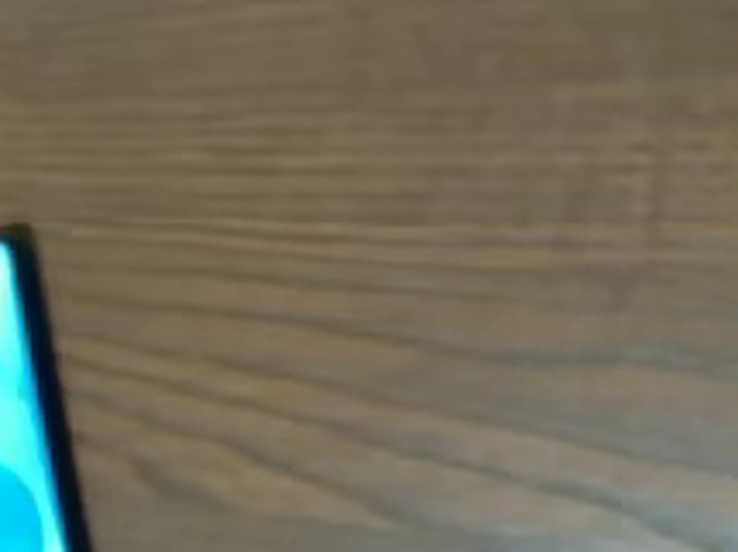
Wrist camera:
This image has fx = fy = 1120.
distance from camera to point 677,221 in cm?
28.8

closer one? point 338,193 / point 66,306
point 338,193

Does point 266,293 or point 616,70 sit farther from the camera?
point 266,293

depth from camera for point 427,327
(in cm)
32.6

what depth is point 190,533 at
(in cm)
37.0

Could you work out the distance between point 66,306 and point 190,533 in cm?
9.2

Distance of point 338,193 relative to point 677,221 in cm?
10.6

